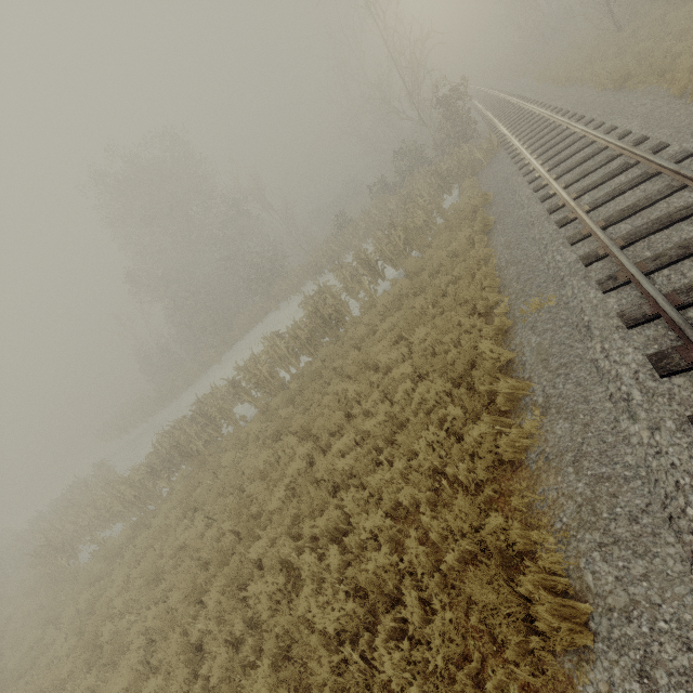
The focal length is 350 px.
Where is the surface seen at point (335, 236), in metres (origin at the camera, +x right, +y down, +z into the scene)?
(-0.98, -9.51, 29.98)

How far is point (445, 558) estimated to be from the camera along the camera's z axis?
4770 millimetres

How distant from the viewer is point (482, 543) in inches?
178

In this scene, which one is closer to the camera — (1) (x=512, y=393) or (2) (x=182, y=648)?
(1) (x=512, y=393)

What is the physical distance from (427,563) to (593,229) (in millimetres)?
6856

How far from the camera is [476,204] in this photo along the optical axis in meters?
13.9

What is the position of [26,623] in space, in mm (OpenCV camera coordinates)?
(-13173, 11390, 14266)

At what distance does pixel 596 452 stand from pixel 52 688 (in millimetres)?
14879

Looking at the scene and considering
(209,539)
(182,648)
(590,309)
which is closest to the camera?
(590,309)

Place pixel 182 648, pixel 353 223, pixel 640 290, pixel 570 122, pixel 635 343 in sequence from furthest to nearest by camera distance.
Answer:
pixel 353 223 > pixel 570 122 > pixel 182 648 > pixel 640 290 > pixel 635 343

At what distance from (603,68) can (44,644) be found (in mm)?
32163

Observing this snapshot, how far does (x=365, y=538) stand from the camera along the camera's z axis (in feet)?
18.8

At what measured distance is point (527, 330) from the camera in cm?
668

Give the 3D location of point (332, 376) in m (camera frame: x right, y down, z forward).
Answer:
(-0.46, 1.02, 11.84)

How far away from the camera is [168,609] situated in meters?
7.81

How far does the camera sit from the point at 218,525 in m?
9.48

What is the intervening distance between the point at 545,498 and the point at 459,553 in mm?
1392

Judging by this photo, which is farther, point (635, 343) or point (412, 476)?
point (412, 476)

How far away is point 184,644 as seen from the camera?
6875 mm

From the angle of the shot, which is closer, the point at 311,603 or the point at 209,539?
the point at 311,603

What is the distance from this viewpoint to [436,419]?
22.5 feet

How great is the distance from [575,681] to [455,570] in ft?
5.82
